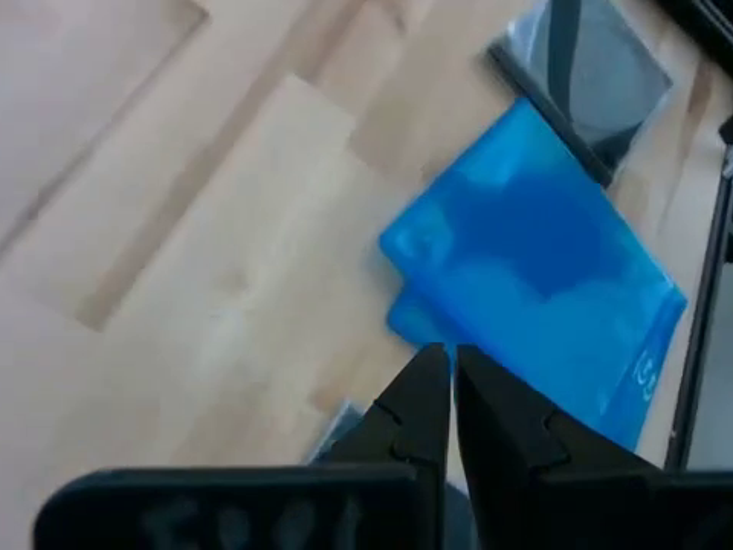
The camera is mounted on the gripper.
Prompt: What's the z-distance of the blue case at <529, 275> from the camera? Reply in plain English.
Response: Its depth is about 0.258 meters.

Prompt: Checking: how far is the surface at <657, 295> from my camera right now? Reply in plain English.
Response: Roughly 0.295 meters.

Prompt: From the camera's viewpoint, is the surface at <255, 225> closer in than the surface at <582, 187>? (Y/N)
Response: Y

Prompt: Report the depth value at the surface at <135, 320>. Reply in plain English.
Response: Roughly 0.210 meters.

